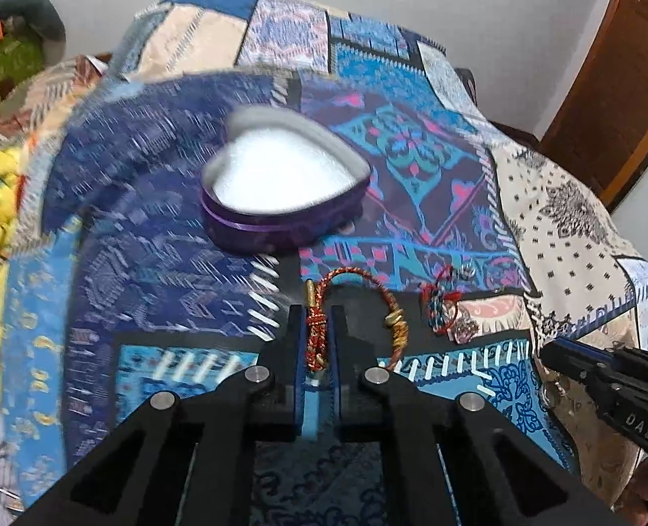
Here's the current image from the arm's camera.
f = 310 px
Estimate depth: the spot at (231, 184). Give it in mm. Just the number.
163
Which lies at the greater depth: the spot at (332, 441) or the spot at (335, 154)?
spot at (335, 154)
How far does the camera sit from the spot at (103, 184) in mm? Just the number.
155
